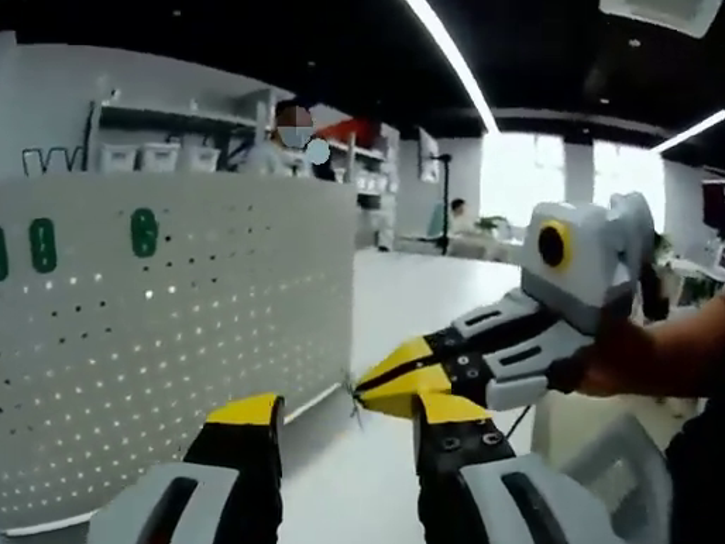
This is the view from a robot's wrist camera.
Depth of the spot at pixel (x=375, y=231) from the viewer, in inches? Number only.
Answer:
169.4
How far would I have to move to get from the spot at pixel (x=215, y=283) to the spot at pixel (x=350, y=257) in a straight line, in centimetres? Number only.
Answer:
25.7
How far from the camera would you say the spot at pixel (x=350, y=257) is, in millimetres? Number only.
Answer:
511
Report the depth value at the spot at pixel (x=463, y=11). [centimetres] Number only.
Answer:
195.5
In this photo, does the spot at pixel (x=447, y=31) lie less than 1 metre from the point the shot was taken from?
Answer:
No
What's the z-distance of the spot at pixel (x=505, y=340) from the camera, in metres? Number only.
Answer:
0.168
